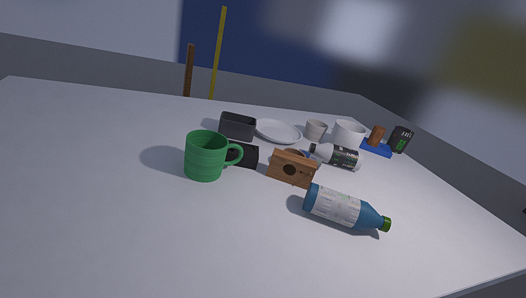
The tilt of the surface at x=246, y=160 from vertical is 1 deg.
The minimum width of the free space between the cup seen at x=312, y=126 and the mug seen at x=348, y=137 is 1.9 centimetres.
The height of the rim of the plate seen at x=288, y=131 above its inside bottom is 2.0 centimetres.
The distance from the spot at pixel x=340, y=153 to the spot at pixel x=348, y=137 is 7.9 centimetres.
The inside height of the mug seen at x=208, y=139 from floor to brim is 7.8 centimetres.
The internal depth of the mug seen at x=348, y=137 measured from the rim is 9.4 centimetres.
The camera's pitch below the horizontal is 28 deg.
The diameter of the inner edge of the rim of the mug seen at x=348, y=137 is 9.6 centimetres.
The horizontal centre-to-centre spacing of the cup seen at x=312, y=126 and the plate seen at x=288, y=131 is 13.8 centimetres.
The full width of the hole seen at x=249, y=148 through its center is 3.3 centimetres.
